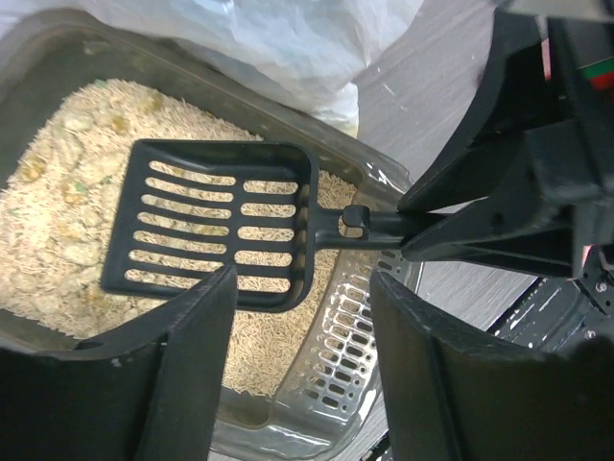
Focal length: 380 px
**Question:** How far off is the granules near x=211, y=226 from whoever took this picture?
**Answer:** 23.4 cm

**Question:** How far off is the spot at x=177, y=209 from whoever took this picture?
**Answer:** 24.1 cm

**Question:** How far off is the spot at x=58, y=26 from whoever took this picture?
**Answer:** 27.8 cm

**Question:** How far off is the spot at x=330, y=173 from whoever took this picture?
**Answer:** 36.2 cm

